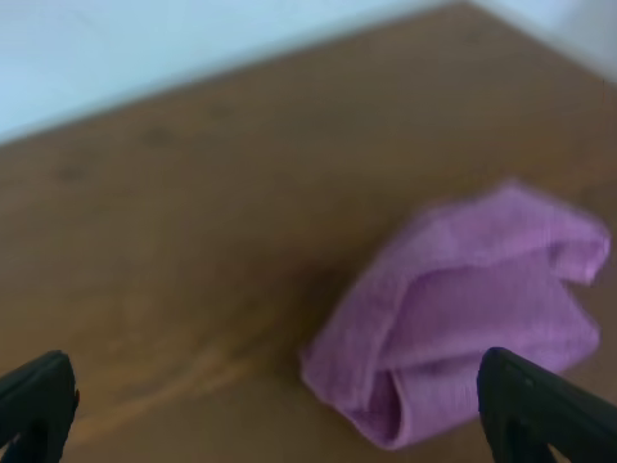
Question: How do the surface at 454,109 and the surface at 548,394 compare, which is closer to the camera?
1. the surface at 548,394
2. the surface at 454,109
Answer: 1.

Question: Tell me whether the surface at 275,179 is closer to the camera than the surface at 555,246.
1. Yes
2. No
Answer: 2.

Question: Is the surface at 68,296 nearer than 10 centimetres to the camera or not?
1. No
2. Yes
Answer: 1.

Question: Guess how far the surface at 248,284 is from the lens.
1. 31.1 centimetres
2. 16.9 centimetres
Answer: 1.

